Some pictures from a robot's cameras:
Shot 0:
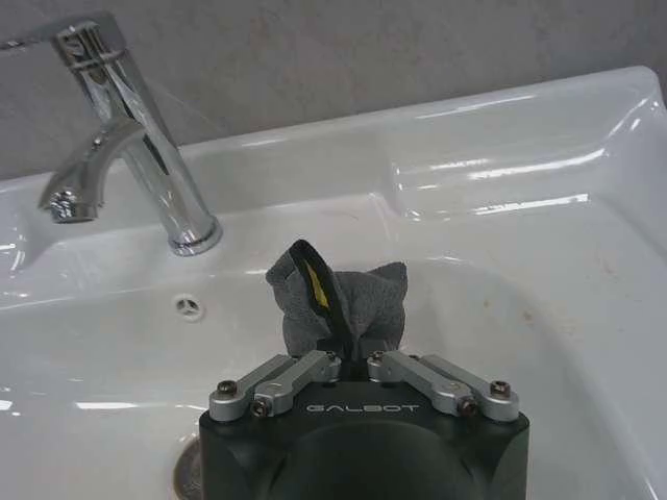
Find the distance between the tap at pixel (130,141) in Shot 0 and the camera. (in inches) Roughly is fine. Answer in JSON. {"value_in": 12}
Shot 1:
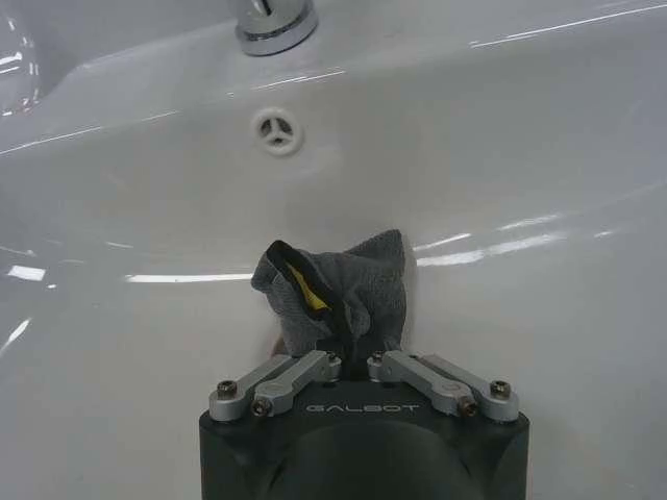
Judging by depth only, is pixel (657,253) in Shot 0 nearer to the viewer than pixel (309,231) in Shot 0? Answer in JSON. {"value": true}
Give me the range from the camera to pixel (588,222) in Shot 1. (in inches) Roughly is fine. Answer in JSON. {"value_in": 9}
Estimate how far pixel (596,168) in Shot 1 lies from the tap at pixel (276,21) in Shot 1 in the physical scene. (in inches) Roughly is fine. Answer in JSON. {"value_in": 8}
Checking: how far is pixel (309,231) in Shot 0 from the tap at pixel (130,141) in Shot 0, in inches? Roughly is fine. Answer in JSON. {"value_in": 6}
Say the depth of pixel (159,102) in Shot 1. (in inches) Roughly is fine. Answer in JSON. {"value_in": 10}
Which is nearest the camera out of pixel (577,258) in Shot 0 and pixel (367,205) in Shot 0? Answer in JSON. {"value": "pixel (577,258) in Shot 0"}
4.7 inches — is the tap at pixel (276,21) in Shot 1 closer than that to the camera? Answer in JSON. {"value": false}
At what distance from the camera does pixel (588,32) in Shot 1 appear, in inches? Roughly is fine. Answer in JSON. {"value_in": 7}
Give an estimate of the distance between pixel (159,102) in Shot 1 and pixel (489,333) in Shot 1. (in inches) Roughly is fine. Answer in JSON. {"value_in": 9}
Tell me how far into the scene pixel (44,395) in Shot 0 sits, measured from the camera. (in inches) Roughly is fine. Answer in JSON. {"value_in": 15}
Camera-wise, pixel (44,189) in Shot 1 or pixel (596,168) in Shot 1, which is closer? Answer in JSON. {"value": "pixel (596,168) in Shot 1"}
